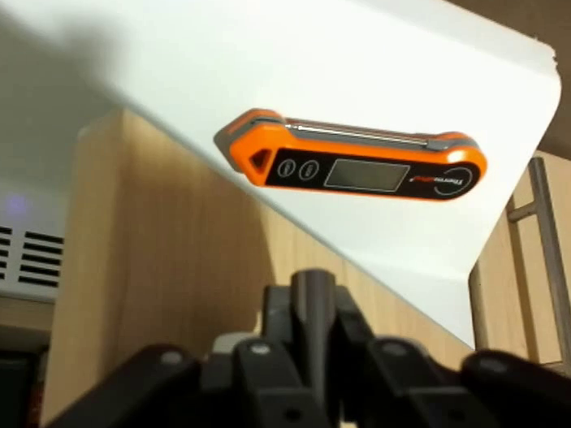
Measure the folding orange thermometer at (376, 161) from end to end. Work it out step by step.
Real size ≈ 15.7 cm
Edge pixels: (215, 142), (483, 174)
Size in the image = √((483 - 215)² + (174 - 142)²) = 270 px
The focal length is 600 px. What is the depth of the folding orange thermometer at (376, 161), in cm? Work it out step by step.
Distance from the camera = focal length · real size / size in the image = 600 · 15.7 / 270 = 34.9 cm
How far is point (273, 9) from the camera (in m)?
0.278
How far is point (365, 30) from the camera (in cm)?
29.2
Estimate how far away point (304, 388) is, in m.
0.106
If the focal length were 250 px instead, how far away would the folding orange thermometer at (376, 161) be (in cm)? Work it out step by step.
Distance from the camera = focal length · real size / size in the image = 250 · 15.7 / 270 = 14.5 cm
